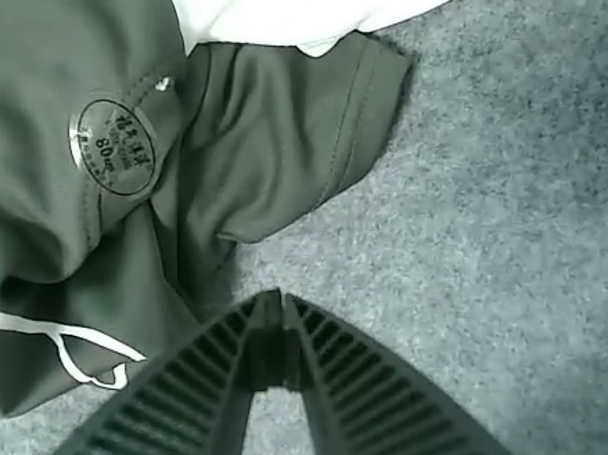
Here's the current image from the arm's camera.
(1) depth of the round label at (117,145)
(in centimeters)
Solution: About 19.6 cm
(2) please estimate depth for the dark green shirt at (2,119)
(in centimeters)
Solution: About 19.1 cm
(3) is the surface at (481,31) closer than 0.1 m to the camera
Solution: No
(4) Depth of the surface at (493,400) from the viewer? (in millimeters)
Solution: About 237 mm
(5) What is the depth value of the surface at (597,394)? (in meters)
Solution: About 0.229 m
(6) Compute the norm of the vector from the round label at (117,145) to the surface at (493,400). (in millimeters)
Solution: About 163 mm
